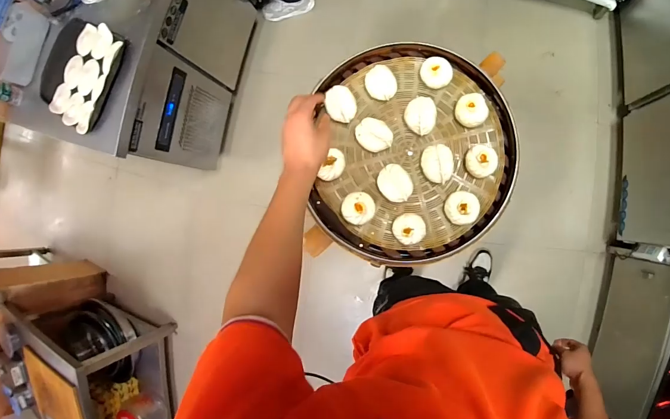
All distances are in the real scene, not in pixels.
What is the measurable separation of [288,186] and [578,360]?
0.610 meters

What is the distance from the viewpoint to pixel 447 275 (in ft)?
4.578

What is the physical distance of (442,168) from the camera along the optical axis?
2.120 feet

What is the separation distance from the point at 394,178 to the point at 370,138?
87 mm

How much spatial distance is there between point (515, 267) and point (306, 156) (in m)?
1.164

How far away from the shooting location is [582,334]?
52.65 inches

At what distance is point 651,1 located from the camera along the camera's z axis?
882mm

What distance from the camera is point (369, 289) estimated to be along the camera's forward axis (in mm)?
1525

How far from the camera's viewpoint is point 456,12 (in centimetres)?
142.7

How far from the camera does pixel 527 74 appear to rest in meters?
1.341

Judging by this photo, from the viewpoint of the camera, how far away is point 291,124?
59.5cm

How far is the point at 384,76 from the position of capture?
675mm

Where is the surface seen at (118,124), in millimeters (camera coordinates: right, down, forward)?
(-610, -199, 869)

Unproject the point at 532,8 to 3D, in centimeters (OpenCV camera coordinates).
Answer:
(90.1, -92.8, 134.3)

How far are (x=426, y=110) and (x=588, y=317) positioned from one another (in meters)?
1.384

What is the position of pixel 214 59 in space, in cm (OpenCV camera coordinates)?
(-48.1, -53.9, 126.7)

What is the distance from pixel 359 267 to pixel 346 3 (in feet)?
3.939
